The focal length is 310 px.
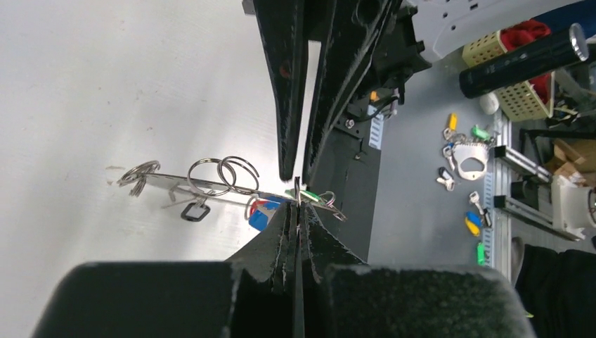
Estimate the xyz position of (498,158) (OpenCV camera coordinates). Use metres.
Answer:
(0.484, -0.033, 0.745)

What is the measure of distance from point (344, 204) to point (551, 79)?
2.401 feet

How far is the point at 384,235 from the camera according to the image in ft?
1.675

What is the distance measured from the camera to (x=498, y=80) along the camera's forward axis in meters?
0.647

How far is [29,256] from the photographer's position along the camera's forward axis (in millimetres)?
274

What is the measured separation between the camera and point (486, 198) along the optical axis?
2.285 feet

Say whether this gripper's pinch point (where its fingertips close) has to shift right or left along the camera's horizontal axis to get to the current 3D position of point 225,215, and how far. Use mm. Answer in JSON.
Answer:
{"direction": "left", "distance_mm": 92}

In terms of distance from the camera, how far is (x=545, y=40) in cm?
56.8

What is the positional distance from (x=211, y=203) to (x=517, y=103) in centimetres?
78.9

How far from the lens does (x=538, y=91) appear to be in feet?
2.548

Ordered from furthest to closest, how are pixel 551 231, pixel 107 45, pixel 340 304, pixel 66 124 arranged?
1. pixel 551 231
2. pixel 107 45
3. pixel 66 124
4. pixel 340 304

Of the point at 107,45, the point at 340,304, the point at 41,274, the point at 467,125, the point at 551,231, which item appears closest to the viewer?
the point at 340,304

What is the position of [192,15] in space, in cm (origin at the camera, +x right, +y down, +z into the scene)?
(-14.0, -20.1, 38.9)

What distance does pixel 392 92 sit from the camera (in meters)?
0.567

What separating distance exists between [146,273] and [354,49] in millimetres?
108

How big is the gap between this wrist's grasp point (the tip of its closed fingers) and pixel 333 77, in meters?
0.064

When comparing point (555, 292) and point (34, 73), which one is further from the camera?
point (555, 292)

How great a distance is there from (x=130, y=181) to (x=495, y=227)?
74.4 centimetres

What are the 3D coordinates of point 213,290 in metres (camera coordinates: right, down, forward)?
(-0.009, 0.012, 0.032)

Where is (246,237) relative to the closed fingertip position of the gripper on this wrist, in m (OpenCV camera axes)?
(-0.069, 0.064, 0.235)

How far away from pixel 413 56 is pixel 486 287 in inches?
16.35

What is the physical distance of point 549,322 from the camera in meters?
0.820

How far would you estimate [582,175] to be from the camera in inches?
116.12

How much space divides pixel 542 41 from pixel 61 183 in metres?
0.789

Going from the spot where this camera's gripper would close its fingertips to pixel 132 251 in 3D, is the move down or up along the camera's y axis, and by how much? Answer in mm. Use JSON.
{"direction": "down", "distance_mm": 65}

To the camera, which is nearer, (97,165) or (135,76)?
(97,165)

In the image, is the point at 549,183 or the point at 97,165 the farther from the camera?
the point at 549,183
